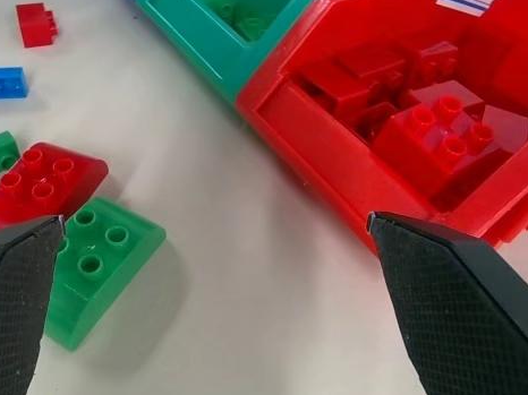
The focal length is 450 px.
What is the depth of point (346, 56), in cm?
22.2
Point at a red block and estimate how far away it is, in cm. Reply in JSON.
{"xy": [39, 28], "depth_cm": 29.5}
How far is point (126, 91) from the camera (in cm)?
27.8
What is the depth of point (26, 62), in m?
0.295
